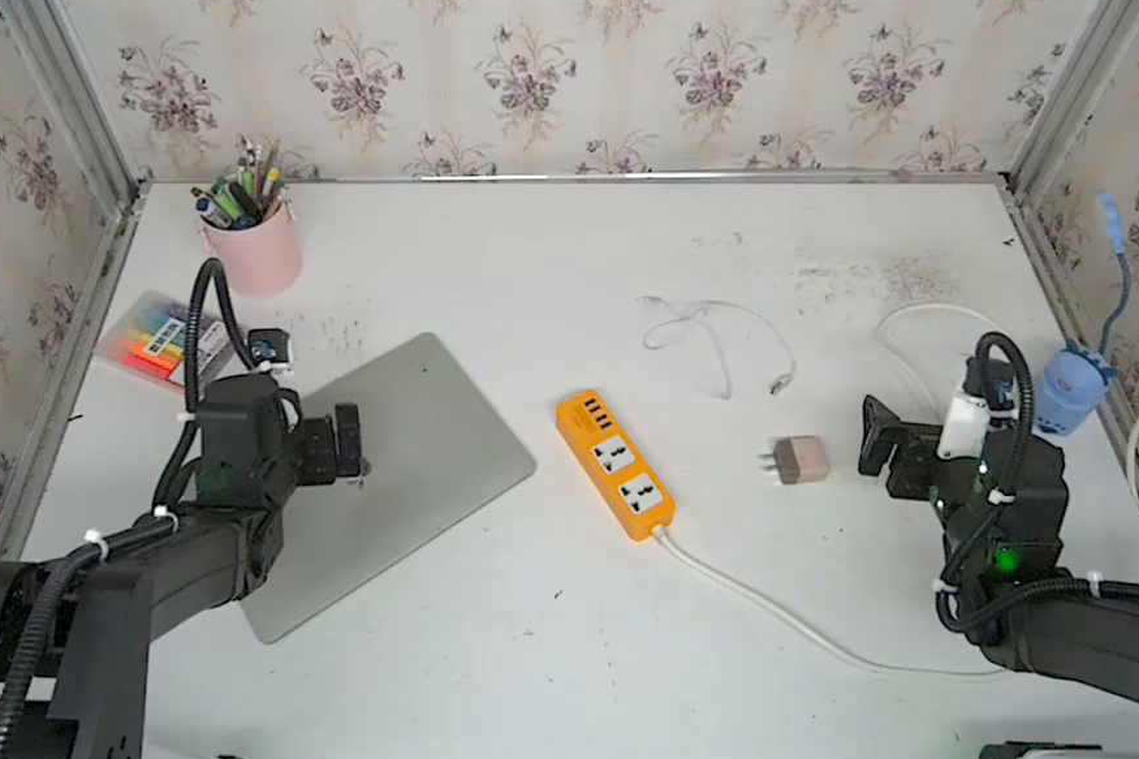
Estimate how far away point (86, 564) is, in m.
0.51
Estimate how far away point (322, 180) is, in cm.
124.3
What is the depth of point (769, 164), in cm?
126.1
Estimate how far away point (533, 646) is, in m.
0.86
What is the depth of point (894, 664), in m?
0.84
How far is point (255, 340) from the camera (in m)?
0.81
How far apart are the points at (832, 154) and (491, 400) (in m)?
0.58
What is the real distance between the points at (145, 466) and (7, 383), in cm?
38.9
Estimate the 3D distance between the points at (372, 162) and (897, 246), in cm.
66.3
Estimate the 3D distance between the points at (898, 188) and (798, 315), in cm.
28.3
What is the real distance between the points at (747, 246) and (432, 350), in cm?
40.2
